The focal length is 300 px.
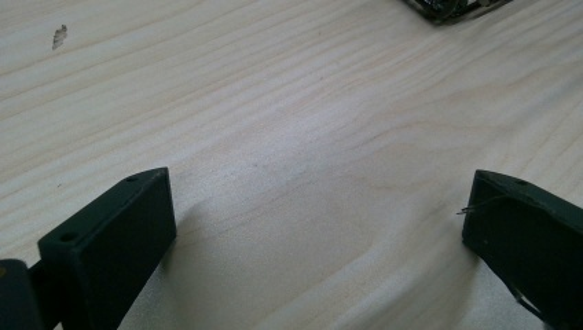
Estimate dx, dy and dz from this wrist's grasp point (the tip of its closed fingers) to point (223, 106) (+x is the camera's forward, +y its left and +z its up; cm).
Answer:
(0.7, 3.7, 3.1)

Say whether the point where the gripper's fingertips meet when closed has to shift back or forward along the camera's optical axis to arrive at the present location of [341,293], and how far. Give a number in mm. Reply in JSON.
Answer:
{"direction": "back", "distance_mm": 25}

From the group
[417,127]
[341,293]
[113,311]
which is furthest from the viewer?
[417,127]

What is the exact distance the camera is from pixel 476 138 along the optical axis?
11.2 centimetres

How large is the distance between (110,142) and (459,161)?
13.0 centimetres

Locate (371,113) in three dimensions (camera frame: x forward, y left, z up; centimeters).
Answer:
(11.8, -3.2, 2.1)

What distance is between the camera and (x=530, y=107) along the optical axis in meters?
0.118

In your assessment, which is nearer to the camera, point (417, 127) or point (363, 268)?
point (363, 268)

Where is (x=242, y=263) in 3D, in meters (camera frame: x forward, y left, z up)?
(0.093, 0.015, -0.030)

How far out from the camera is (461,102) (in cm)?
12.0

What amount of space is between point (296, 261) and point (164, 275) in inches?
1.60

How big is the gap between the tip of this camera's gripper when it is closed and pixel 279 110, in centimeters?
3.3

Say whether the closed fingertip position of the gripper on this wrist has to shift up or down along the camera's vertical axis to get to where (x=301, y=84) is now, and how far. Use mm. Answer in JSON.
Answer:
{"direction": "up", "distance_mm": 41}

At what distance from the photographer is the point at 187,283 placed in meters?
0.090

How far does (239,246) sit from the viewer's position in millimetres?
95

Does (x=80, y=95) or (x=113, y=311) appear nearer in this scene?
(x=113, y=311)

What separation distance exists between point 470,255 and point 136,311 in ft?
0.337

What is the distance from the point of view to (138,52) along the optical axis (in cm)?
13.4

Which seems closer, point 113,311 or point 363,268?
point 113,311

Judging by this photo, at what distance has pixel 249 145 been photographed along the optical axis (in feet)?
0.367

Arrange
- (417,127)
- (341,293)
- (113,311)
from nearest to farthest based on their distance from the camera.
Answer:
(113,311)
(341,293)
(417,127)

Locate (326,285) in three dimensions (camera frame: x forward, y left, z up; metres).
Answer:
(0.090, -0.011, -0.036)

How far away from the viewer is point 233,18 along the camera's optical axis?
14.4 cm

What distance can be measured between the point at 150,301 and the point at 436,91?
0.422 ft

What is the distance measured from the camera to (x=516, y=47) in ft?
0.437

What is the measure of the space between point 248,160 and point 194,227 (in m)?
0.030

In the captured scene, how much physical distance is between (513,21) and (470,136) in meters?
0.074
